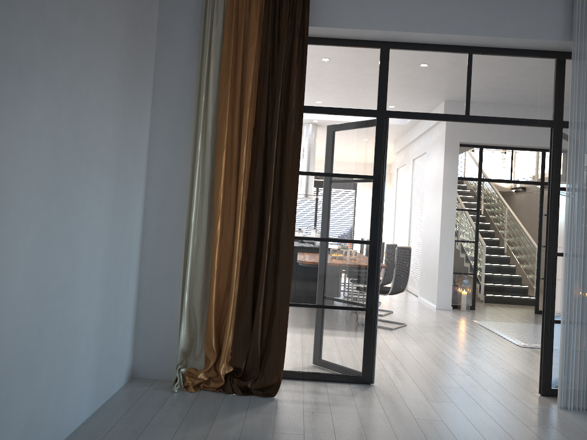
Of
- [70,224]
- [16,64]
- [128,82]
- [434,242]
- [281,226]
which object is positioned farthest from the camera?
[434,242]

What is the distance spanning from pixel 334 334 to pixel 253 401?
862mm

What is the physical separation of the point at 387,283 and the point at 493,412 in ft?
13.1

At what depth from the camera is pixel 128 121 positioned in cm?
334

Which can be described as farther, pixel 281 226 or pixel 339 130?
pixel 339 130

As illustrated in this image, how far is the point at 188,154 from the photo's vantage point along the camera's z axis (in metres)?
3.81

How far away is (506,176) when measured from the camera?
8.36 meters

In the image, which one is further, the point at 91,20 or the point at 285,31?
the point at 285,31

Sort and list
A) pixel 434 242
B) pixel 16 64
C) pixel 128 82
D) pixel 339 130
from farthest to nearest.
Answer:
1. pixel 434 242
2. pixel 339 130
3. pixel 128 82
4. pixel 16 64

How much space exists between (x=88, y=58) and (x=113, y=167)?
0.71 meters

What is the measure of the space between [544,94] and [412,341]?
293 centimetres

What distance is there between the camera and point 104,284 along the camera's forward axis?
3.10 m

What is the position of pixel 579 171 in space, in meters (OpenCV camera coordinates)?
(2.11, -0.26, 3.75)

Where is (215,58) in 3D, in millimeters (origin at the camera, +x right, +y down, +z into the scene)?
(-579, -1109, 3791)

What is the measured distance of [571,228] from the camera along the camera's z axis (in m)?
3.71

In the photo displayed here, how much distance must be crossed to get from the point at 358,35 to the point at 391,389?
2.73 meters

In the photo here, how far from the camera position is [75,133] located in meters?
2.58

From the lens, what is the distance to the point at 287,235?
360cm

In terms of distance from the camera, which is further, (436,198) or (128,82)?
(436,198)

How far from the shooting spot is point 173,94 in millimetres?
3826

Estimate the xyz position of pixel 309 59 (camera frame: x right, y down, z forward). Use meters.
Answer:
(0.13, -1.18, 4.05)

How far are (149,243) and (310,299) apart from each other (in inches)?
51.5

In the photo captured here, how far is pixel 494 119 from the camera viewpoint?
4005mm
